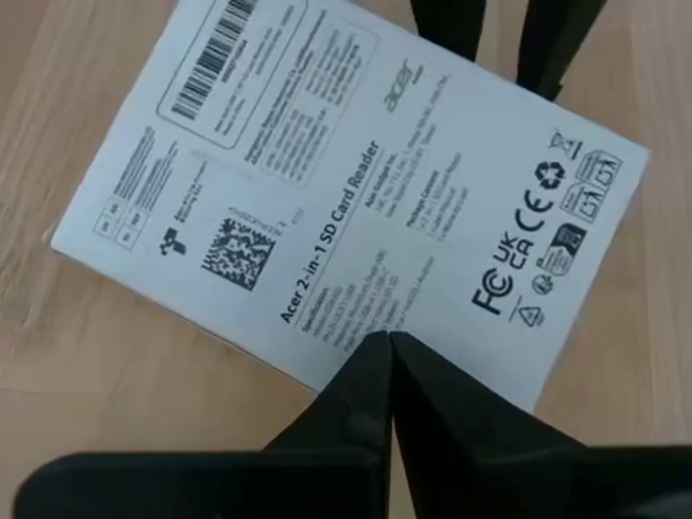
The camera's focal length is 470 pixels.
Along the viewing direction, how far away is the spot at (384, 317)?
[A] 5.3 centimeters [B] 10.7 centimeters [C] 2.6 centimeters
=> [B] 10.7 centimeters
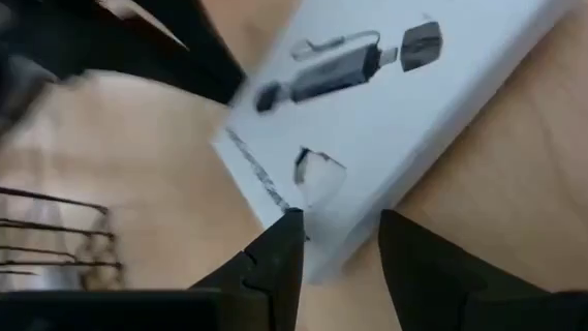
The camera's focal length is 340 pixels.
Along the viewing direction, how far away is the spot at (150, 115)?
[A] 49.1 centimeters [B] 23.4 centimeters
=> [B] 23.4 centimeters
